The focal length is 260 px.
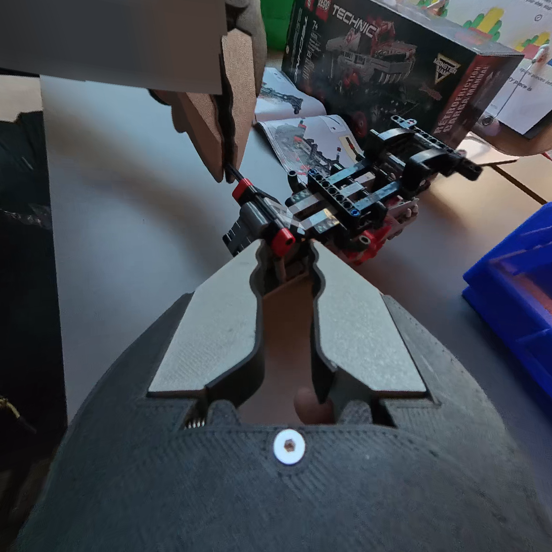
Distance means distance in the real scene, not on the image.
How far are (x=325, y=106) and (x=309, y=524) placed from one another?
0.48 meters

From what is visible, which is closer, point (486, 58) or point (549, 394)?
point (549, 394)

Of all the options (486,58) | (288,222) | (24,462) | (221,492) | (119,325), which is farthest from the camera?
(24,462)

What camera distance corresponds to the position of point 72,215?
0.23 meters

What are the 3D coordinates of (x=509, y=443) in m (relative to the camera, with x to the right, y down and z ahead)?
(0.049, 0.035, 0.053)

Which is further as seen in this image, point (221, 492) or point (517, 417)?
point (517, 417)

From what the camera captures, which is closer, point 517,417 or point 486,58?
point 517,417

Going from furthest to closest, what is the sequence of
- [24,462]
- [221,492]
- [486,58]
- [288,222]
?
[24,462] > [486,58] > [288,222] > [221,492]

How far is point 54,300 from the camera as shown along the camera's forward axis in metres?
0.28

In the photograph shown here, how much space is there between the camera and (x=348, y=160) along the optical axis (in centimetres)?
34.4

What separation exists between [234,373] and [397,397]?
0.04m

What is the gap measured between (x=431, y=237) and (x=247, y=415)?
0.855ft

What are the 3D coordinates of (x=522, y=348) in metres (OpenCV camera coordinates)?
(0.189, 0.055, 0.191)

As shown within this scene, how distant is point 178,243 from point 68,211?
0.10 meters

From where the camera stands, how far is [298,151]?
1.083 feet

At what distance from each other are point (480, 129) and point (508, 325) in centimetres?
27.8

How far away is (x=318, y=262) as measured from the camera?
0.370 ft

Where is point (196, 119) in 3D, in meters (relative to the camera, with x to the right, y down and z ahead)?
(-0.050, -0.100, 0.165)

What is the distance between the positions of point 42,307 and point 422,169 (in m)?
0.36

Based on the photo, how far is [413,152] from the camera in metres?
0.19

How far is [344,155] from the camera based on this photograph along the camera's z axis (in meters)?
0.35

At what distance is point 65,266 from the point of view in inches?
8.05

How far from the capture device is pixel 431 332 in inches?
8.50
